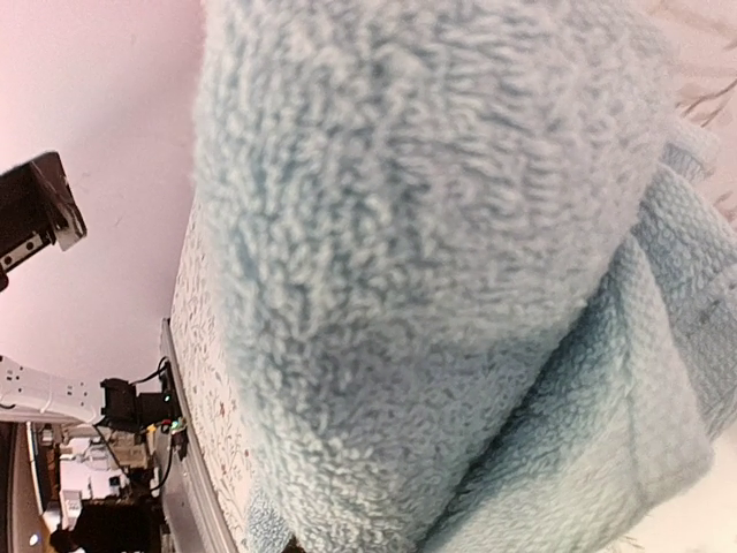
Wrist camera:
Depth check: is the fluffy roll at (426, 265) in front of the surface at (182, 148) from the camera's point of view?
Yes.
I need to know which is nearer the camera, the surface at (150, 212) or the surface at (198, 271).
The surface at (198, 271).
Give the depth of the surface at (121, 400) relative to the camera.
54.4 cm.
Distance of the surface at (146, 350) from the lens?
79.0 cm.
Need depth of the surface at (32, 300) from the camera.
57.6 cm.
